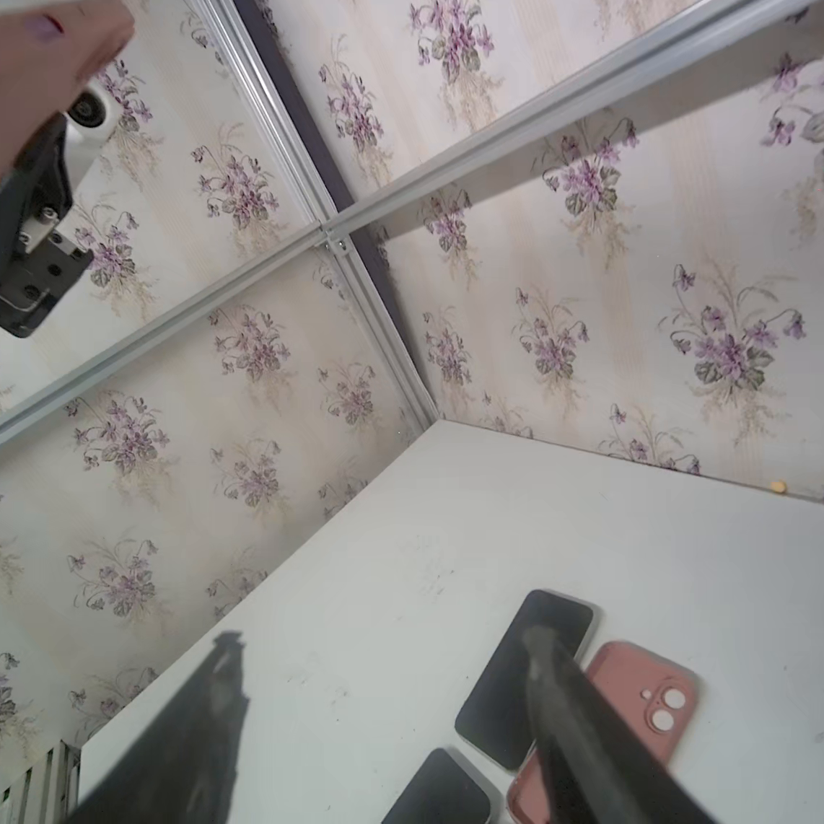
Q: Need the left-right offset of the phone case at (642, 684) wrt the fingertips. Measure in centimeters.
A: 20 to the right
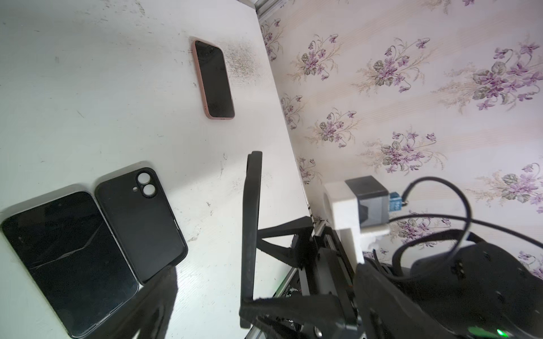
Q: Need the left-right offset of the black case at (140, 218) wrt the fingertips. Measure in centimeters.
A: 18 to the left
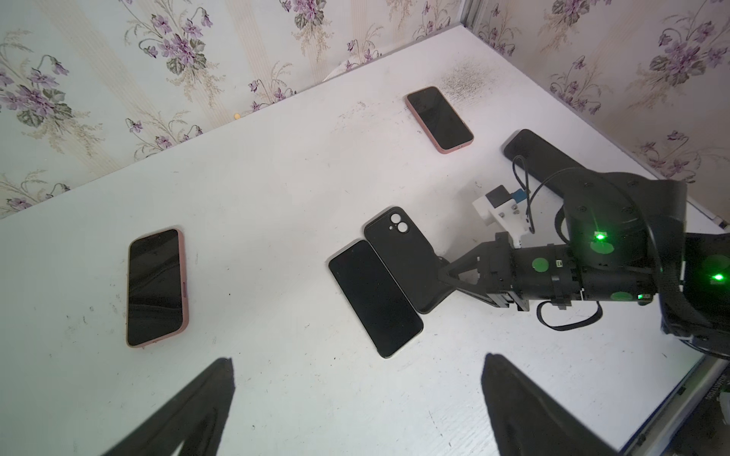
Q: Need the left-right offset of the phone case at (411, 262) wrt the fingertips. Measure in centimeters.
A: 8 to the right
